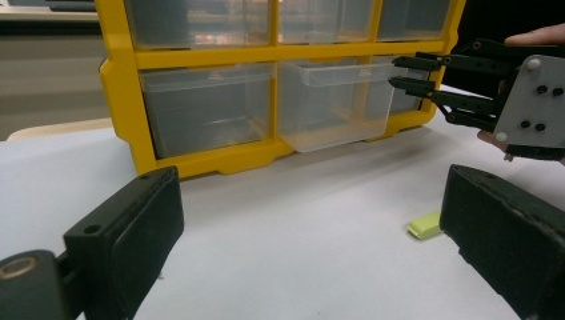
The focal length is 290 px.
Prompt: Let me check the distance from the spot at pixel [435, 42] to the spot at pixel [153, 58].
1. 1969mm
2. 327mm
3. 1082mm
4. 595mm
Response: 2.

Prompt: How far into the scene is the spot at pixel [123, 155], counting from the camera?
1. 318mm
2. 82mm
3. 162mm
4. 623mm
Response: 1.

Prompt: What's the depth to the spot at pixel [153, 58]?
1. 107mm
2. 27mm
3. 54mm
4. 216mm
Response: 4.

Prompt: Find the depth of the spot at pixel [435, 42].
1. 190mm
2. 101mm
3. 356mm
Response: 3.

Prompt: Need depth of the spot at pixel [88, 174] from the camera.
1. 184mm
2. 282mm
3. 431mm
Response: 2.

